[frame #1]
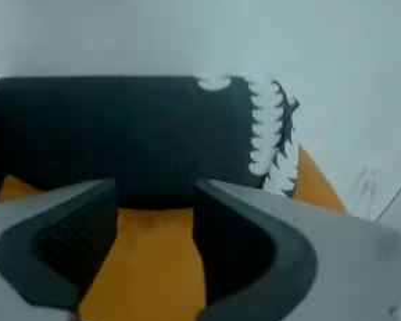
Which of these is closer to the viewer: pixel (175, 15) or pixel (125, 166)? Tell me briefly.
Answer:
Pixel (175, 15) sits closer.
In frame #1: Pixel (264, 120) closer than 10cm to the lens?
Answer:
no
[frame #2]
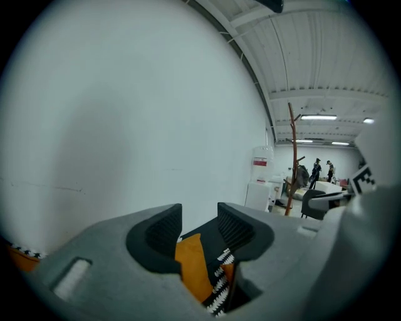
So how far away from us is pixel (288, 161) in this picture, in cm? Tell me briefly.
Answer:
About 472.8cm.
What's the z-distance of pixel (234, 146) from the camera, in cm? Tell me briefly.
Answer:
It's roughly 77.0cm from the lens.
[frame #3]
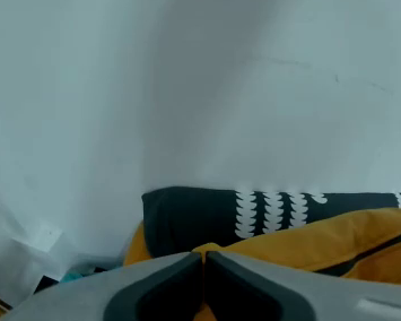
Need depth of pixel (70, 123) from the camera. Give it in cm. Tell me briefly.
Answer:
Around 32.5cm.
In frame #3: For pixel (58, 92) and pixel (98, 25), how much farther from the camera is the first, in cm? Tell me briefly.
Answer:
Depth difference is 5.4cm.
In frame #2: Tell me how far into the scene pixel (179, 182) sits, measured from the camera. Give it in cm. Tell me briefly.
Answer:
Approximately 40.9cm.
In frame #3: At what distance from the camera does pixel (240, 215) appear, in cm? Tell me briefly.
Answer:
About 35.8cm from the camera.
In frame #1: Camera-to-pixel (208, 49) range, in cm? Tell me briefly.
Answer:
About 25.9cm.
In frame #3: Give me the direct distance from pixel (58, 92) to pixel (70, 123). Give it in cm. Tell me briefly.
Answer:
Estimated: 7.4cm.
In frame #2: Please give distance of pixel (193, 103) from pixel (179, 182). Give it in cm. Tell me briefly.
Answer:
39.0cm or so.
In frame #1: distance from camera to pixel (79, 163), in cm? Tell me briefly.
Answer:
Pixel (79, 163) sits about 27.5cm away.
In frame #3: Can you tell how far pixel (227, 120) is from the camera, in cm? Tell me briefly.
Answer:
About 32.1cm.
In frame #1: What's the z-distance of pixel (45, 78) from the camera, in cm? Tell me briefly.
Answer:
I'd say 25.0cm.
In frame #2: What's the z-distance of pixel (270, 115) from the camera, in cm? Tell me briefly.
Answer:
Close to 255.5cm.
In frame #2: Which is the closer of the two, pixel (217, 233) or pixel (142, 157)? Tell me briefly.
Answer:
The nearer one is pixel (142, 157).
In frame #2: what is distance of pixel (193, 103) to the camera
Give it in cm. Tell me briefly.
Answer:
I'd say 44.4cm.
